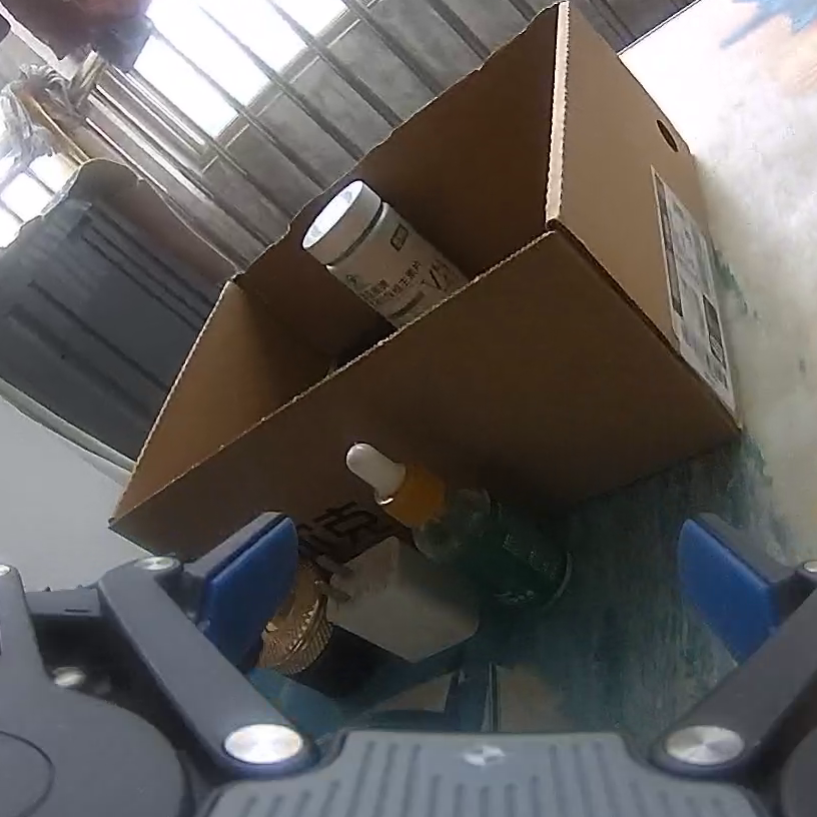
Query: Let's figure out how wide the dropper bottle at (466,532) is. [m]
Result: 0.030 meters
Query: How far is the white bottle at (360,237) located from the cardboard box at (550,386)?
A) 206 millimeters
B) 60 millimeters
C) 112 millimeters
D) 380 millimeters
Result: A
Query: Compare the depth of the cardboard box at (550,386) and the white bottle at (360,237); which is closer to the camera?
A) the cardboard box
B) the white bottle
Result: A
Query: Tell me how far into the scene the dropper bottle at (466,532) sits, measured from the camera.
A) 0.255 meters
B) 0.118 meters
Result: A
